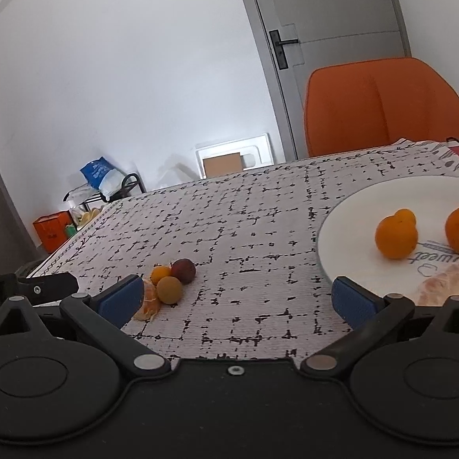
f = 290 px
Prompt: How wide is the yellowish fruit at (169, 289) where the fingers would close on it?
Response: 26 mm

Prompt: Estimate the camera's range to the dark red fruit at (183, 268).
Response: 280 mm

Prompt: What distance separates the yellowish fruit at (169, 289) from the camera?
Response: 258 mm

